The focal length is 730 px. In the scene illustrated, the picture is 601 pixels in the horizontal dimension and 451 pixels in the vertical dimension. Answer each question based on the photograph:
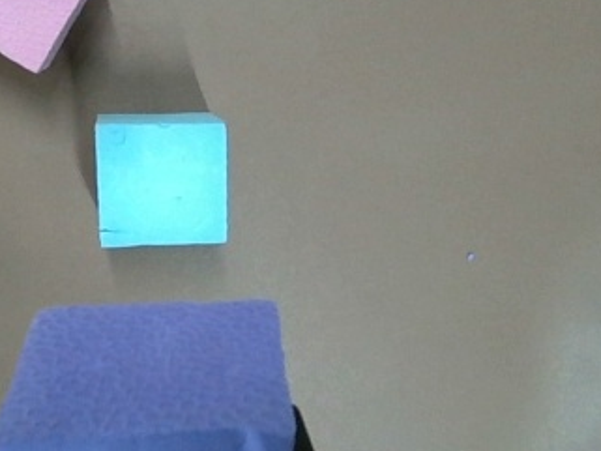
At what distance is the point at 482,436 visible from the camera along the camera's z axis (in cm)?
48.3

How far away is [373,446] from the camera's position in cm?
46.7

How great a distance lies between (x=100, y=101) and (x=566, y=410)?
349 mm

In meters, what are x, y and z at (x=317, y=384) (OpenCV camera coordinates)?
(0.009, 0.095, 0.447)

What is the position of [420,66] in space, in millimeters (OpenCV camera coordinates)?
(66, -90, 416)

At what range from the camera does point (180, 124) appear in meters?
0.333

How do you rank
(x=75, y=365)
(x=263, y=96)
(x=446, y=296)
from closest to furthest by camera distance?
(x=75, y=365) → (x=263, y=96) → (x=446, y=296)

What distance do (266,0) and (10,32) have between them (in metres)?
0.142

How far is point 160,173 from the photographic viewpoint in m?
0.335

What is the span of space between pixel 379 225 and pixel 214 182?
0.412 feet

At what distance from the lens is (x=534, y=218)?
0.456 m

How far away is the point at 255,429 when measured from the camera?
0.129 meters

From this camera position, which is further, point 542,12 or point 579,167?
point 579,167

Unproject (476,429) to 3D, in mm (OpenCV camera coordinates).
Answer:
(108, 128, 481)

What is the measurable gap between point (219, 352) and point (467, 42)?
320 mm

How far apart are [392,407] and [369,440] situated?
2.5 centimetres

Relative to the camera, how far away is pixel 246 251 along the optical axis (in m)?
0.417

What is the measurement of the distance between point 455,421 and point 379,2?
261mm

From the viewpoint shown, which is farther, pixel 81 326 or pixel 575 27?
pixel 575 27

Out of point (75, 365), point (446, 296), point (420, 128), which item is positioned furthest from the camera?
point (446, 296)

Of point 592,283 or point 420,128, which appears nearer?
point 420,128

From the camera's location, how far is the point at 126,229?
13.29 inches

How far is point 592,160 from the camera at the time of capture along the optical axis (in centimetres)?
45.6
